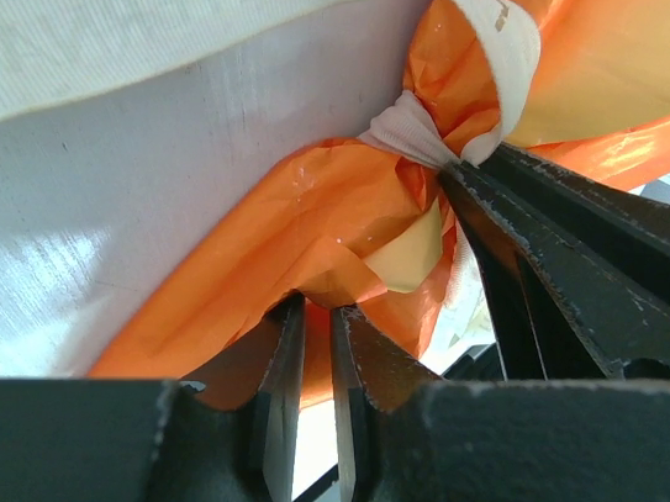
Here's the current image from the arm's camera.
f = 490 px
camera-to-knot at (411,136) distance:
138 mm
the spot at (210,326) camera range:
128 mm
range to the spot at (381,246):
134 mm
